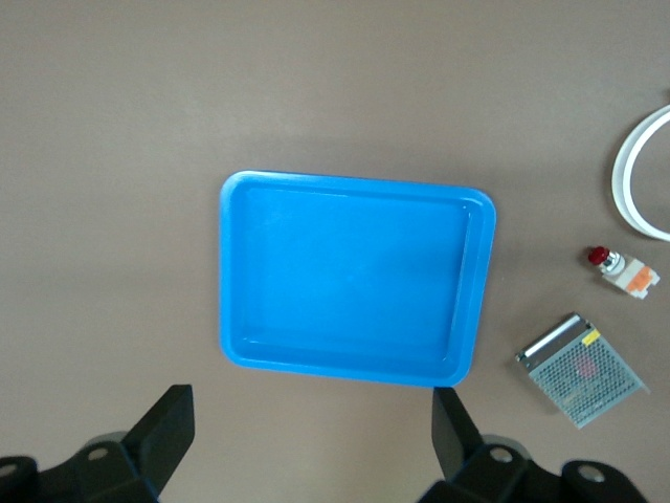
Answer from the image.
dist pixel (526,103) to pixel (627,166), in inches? 5.3 inches
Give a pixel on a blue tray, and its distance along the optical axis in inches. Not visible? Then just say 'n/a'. (236,262), 20.8 inches
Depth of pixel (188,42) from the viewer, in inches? 19.0 inches
